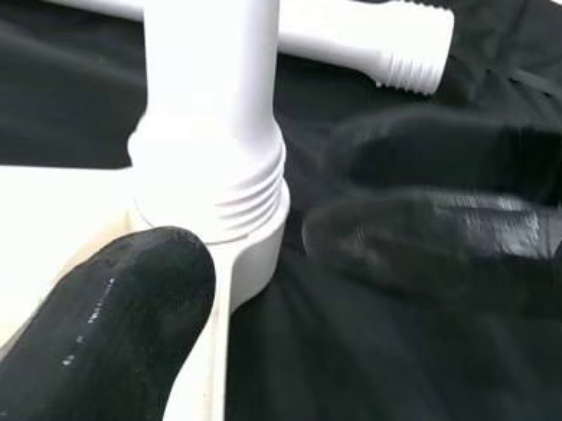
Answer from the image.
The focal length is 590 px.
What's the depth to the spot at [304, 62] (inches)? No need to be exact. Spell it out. Fourteen inches.
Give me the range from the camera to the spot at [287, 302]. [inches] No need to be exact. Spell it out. Ten inches.
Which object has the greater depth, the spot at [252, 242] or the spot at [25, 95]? The spot at [25, 95].
